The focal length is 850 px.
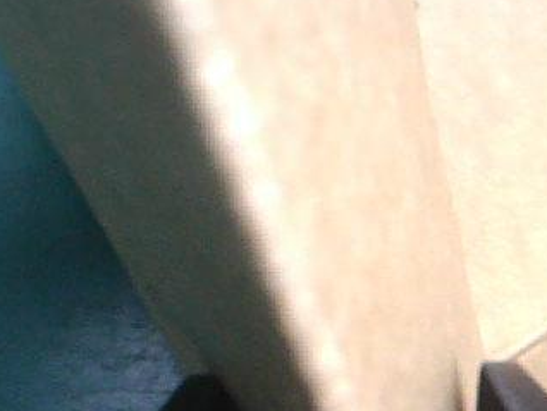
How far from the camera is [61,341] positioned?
21.7cm

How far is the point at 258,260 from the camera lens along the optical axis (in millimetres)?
75

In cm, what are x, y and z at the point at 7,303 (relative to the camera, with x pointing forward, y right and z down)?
(21.3, -6.4, 2.4)

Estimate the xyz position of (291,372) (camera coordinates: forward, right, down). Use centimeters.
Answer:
(8.2, 0.2, 1.6)

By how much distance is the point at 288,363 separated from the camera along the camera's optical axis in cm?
8.2

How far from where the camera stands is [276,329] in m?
0.079

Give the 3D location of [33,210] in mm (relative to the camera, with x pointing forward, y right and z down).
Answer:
(212, -58, 1)

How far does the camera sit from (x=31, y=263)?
0.213m

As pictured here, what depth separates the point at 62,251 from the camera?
215 mm

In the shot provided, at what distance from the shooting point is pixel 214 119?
0.222ft

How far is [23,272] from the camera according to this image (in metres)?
0.213

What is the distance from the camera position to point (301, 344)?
0.079 m
